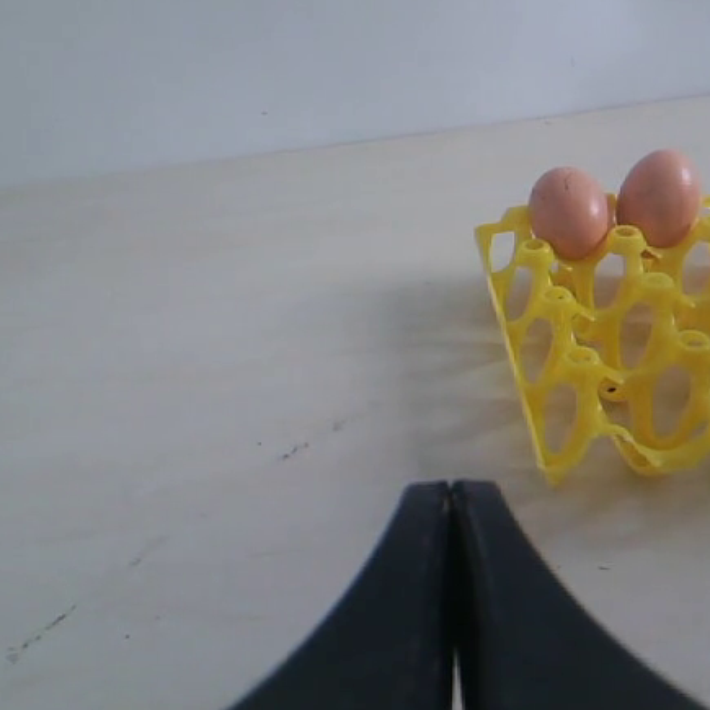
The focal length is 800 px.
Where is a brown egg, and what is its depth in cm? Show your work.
Position in the image: (660, 196)
Endpoints: (641, 228), (687, 159)
Span in pixels = √((687 − 641)² + (228 − 159)²) = 83 px
Actual span ≈ 4.2 cm
Distance = focal length × actual span / span in pixels = 800 × 4.2 / 83 = 40.5 cm
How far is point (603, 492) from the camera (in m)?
0.34
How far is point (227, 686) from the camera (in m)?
0.28
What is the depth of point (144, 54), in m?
0.60
